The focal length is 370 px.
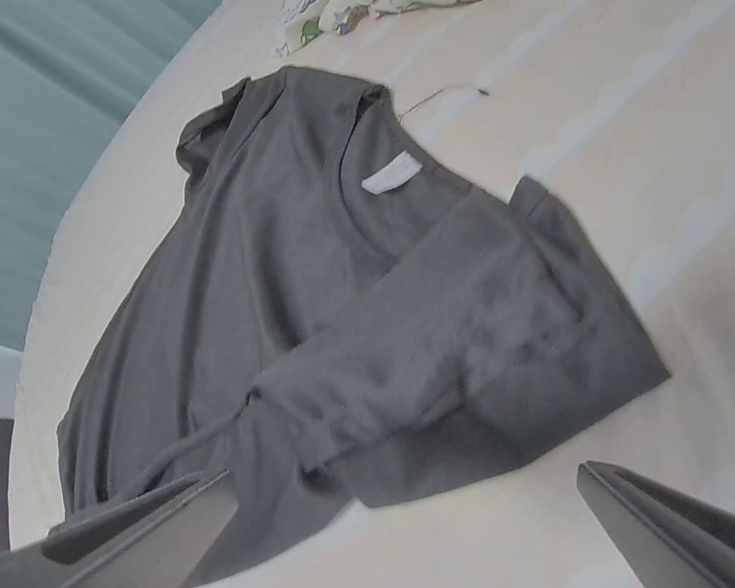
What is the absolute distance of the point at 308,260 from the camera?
236mm

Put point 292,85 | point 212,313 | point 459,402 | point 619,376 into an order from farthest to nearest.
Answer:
1. point 292,85
2. point 212,313
3. point 459,402
4. point 619,376

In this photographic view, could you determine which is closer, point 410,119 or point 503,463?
point 503,463

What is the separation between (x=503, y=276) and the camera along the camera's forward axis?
0.142 m

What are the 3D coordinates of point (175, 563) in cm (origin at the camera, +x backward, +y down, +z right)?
(-6.5, 5.6, -4.1)

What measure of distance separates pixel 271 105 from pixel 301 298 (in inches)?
8.81

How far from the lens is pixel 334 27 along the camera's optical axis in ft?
1.061

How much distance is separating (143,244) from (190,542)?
0.462 m

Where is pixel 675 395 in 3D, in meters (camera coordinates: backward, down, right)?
(-0.102, 0.036, 0.105)

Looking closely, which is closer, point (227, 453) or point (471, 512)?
point (471, 512)

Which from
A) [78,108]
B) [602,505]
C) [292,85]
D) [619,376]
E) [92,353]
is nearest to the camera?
[602,505]

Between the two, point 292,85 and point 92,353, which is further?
point 92,353

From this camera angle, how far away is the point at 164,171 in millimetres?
510

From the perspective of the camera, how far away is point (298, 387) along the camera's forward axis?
0.582ft

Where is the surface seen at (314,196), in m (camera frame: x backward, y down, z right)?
(-0.254, -0.067, -0.037)

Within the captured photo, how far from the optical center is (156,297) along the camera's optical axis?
1.154ft

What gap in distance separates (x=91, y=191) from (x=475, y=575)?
127.3 centimetres

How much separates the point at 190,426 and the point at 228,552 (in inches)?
3.71

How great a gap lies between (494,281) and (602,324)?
4.5 centimetres

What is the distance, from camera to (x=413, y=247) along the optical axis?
0.636ft

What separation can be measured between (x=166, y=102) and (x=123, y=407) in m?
0.700

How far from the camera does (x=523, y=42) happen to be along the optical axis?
7.72 inches

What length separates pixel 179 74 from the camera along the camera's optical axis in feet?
2.566
